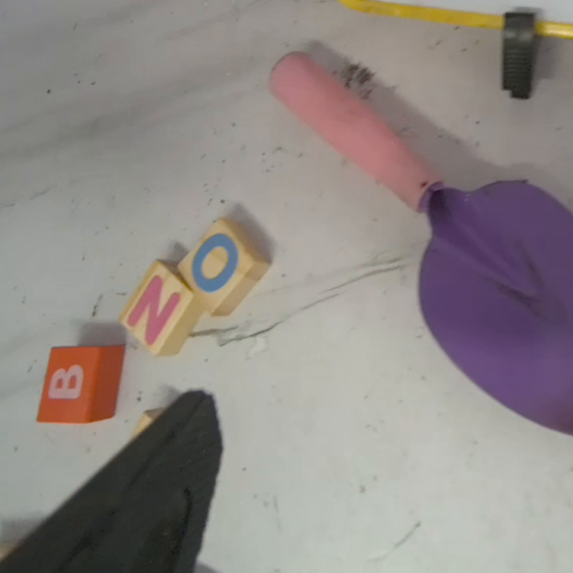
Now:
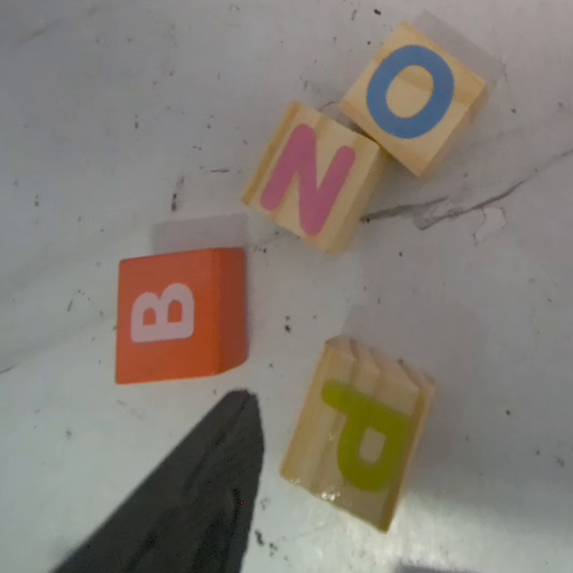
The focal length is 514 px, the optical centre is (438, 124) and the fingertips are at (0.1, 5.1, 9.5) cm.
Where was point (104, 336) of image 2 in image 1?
[39, 391]
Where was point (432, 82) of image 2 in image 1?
[227, 258]
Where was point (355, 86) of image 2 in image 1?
[189, 255]
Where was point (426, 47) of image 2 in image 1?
[228, 236]
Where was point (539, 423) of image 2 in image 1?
[259, 477]
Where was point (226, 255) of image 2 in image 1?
[107, 350]
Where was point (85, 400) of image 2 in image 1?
[26, 429]
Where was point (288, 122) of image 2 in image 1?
[150, 273]
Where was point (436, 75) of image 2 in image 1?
[230, 254]
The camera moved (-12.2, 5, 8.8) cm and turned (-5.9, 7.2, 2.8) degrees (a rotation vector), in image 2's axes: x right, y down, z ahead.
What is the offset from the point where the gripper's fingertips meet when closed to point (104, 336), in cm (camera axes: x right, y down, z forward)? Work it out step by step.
Same point in image 1: (39, 391)
Lens distortion: small
Corrected for the turn = (39, 391) rotated by (5.9, -7.2, -2.8) degrees = (-37, 373)
Shift in x = -37 - 104 = -141 px
Pixels from centre = -37 - 438 = -475 px
Depth = (focal length * move right - pixels from centre * move ahead) / shift = (514 * (-12.2) - (-475) * 8.8) / (-141) = (-6270.8 - (-4180)) / (-141) = -2090.8 / (-141) = 14.8 cm
Right of the camera ~ -9.6 cm
Down from the camera ~ 5.7 cm
From the fingertips = (right, down, depth) - fingertips = (-9.6, 5.7, 14.8) - (0.1, 5.1, 9.5) = (-9.7, 0.6, 5.3) cm
Between the fingers? no
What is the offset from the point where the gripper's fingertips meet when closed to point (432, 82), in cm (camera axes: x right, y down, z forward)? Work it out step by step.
Same point in image 1: (227, 258)
Lens distortion: small
Corrected for the turn = (227, 258) rotated by (5.9, -7.2, -2.8) degrees = (159, 221)
Shift in x = 159 - 432 = -273 px
Pixels from centre = 159 - 438 = -279 px
Depth = (focal length * move right - pixels from centre * move ahead) / shift = (514 * (-12.2) - (-279) * 8.8) / (-273) = (-6270.8 - (-2455.2)) / (-273) = -3815.6 / (-273) = 14.0 cm
Right of the camera = (x - centre x) * depth / focal length = (432 - 438) * 14.0 / 514 = -0.2 cm
Down from the camera = (y - centre y) * depth / focal length = (82 - 124) * 14.0 / 514 = -1.1 cm
From the fingertips = (right, down, depth) - fingertips = (-0.2, -1.1, 14.0) - (0.1, 5.1, 9.5) = (-0.3, -6.2, 4.5) cm
Between the fingers? no
